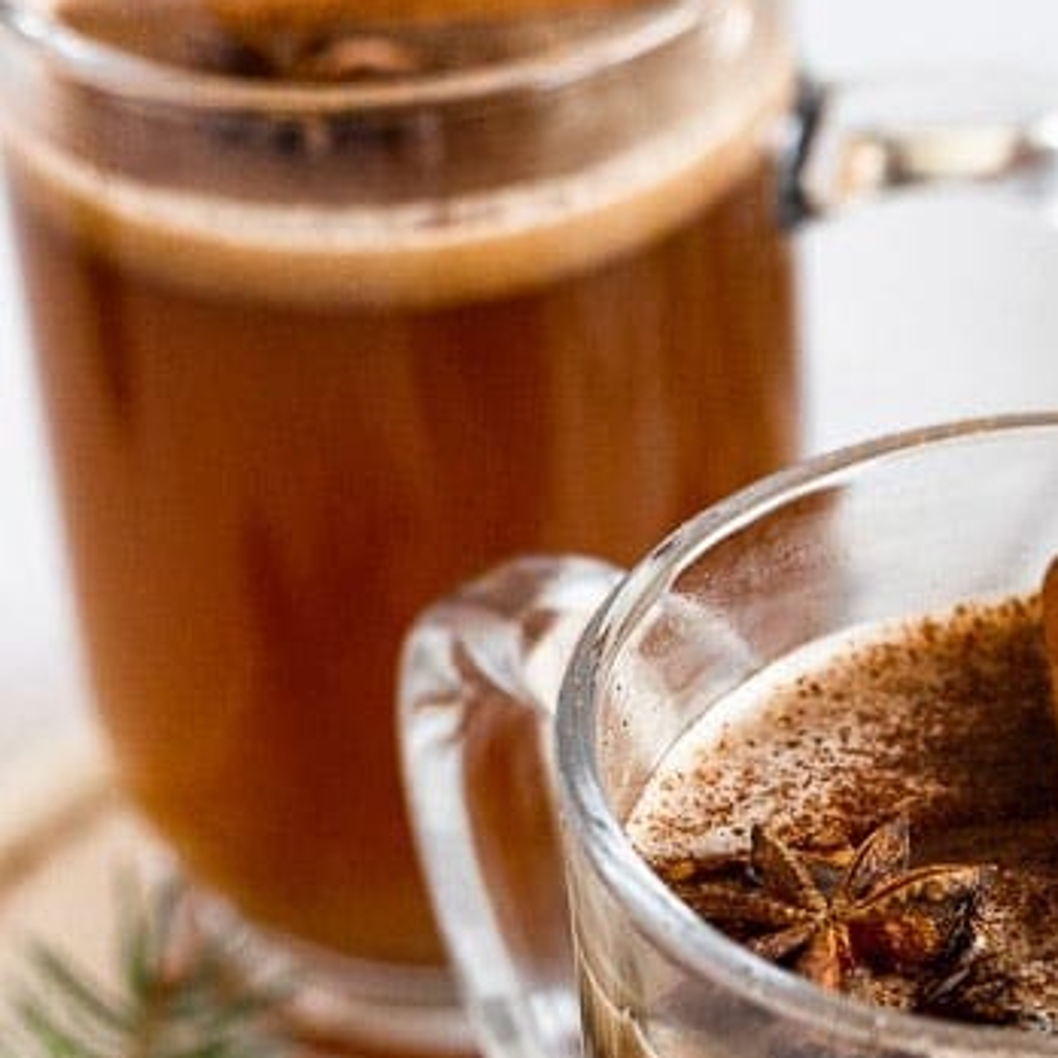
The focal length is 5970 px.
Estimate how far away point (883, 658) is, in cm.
49.8
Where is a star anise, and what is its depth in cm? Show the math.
Location: (843, 904)
Edge pixels: (673, 886), (977, 922)
Apparent size = √((977 - 673)² + (922 - 886)²) = 306 px
Physical size ≈ 2.4 cm
Distance = focal length × physical size / apparent size = 5970 × 2.4 / 306 = 46.8 cm
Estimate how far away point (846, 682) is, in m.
0.496
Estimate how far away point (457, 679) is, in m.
0.516
